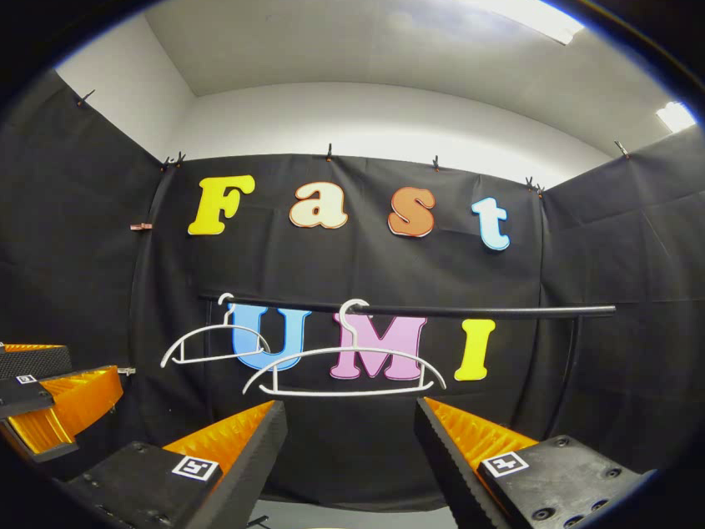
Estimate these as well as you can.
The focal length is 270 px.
Relative to the camera, pixel (513, 107) is deeper than pixel (214, 191) by 60.5 cm.
From where the picture was taken, pixel (454, 232) is about 106.7 cm away.
Looking through the camera, pixel (213, 375) is about 88.4 cm away.
